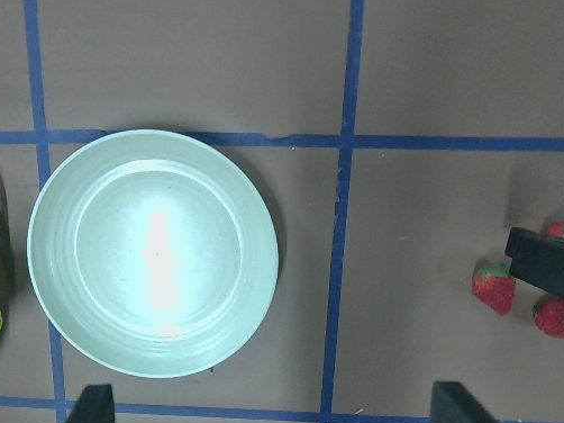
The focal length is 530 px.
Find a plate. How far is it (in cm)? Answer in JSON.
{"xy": [153, 242], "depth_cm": 42.6}
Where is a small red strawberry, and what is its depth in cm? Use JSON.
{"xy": [492, 285], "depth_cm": 39.7}
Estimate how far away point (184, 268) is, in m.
0.430
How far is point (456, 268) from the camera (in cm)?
42.2
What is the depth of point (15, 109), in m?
0.411
